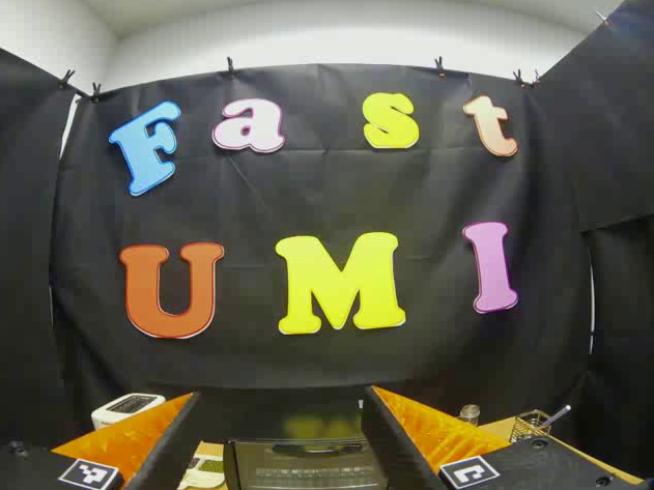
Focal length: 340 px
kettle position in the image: can't see any kettle
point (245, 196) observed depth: 89.0 cm
